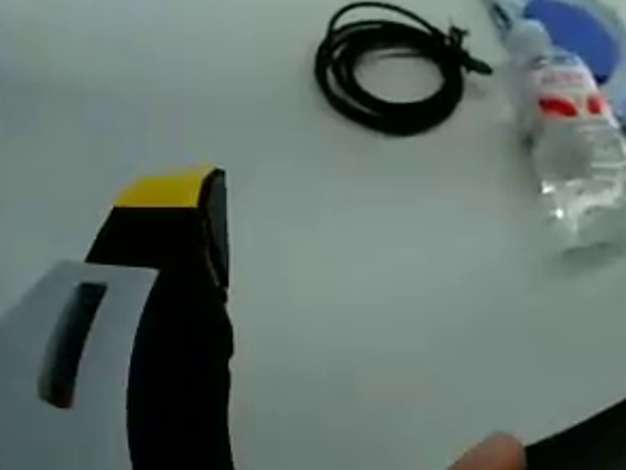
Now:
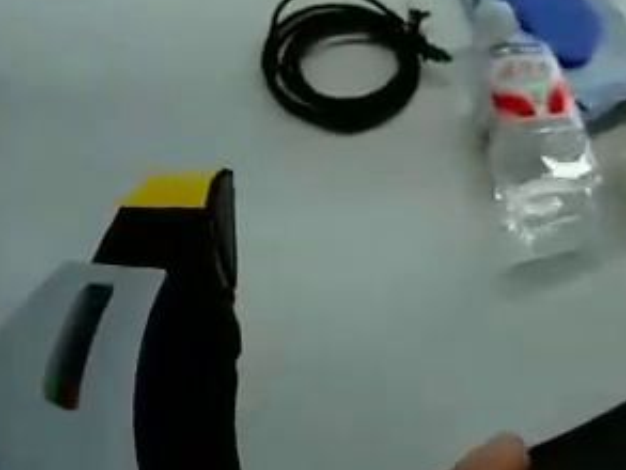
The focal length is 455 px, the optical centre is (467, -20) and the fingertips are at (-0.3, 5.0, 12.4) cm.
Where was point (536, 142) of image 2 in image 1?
[579, 139]
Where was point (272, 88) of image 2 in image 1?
[326, 94]
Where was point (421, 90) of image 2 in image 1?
[465, 100]
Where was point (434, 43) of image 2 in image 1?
[476, 57]
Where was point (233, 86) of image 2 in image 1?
[285, 91]
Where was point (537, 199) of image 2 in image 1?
[583, 190]
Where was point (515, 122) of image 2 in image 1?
[560, 122]
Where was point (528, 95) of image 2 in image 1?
[570, 98]
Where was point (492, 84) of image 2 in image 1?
[536, 90]
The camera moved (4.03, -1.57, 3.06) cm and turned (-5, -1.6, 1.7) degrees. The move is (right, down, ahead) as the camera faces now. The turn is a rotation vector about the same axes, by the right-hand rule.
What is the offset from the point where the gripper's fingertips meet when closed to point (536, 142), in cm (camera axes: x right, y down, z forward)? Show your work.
Same point in image 1: (579, 139)
Lens distortion: too large to triangulate
Depth by eye ≈ 22.7 cm
Right of the camera ≈ 3.6 cm
Down from the camera ≈ 8.5 cm
Offset = (right, down, depth) − fingertips = (3.6, 8.5, 22.7) − (-0.3, 5.0, 12.4) = (3.9, 3.5, 10.3) cm
Would the fingertips close on that exact spot? no
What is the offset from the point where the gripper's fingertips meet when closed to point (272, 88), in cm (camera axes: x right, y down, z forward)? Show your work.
Same point in image 1: (326, 94)
Lens distortion: too large to triangulate
Depth by eye ≈ 26.6 cm
Right of the camera ≈ -12.5 cm
Down from the camera ≈ 6.9 cm
Offset = (right, down, depth) − fingertips = (-12.5, 6.9, 26.6) − (-0.3, 5.0, 12.4) = (-12.2, 1.9, 14.2) cm
Would the fingertips close on that exact spot? no
